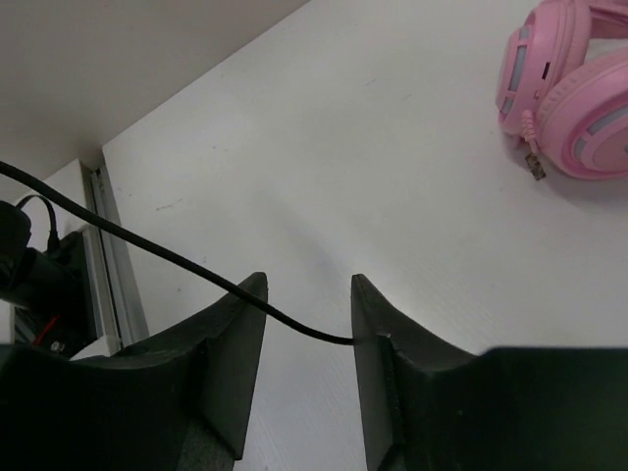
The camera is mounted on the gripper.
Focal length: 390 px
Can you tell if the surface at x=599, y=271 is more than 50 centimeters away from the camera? No
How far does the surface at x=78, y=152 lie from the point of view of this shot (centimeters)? Approximately 65.7 centimeters
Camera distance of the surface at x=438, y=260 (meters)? Approximately 0.320 meters
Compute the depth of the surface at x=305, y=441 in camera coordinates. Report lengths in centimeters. Approximately 27.7 centimeters
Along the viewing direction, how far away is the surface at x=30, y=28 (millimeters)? Approximately 537 millimeters
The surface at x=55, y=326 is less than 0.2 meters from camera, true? No
